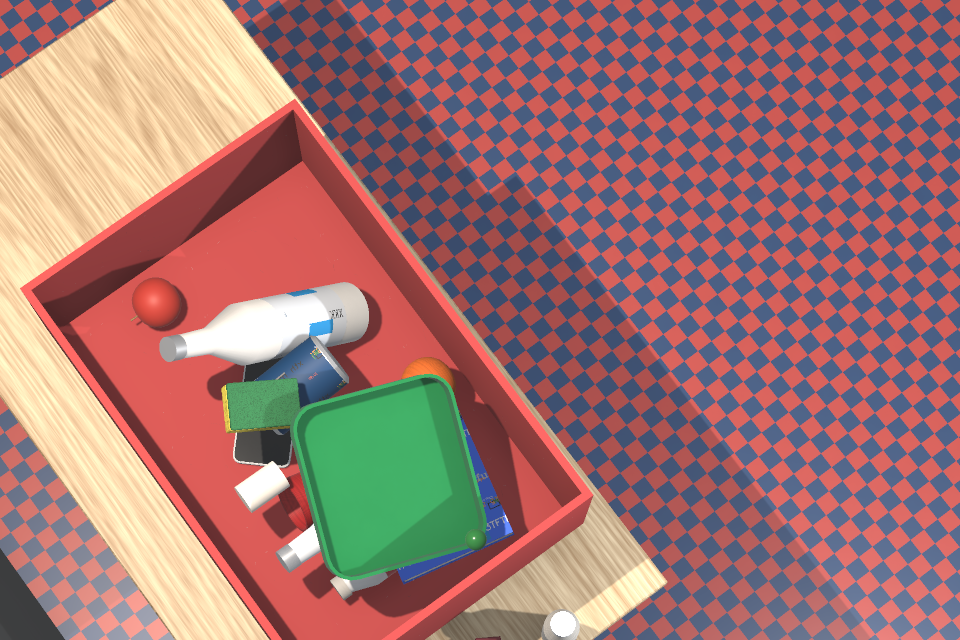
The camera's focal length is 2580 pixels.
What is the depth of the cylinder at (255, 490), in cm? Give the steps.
Physical size ~ 5.7 cm
Edge pixels: (242, 500), (281, 473)
Size in pixels = sqrt((281 - 242)**2 + (500 - 473)**2) = 47 px
Distance = focal length * physical size / size in pixels = 2580 * 5.7 / 47 = 312.9 cm
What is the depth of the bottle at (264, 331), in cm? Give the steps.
Physical size ~ 7.4 cm
Edge pixels: (258, 299), (270, 359)
Size in pixels = sqrt((270 - 258)**2 + (359 - 299)**2) = 61 px
Distance = focal length * physical size / size in pixels = 2580 * 7.4 / 61 = 313.0 cm
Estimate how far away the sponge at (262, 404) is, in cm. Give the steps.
Physical size ~ 9.2 cm
Edge pixels: (223, 408), (299, 402)
Size in pixels = sqrt((299 - 223)**2 + (408 - 402)**2) = 76 px
Distance = focal length * physical size / size in pixels = 2580 * 9.2 / 76 = 312.3 cm
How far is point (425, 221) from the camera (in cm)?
426.1
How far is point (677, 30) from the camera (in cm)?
434.3
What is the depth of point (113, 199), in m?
3.315
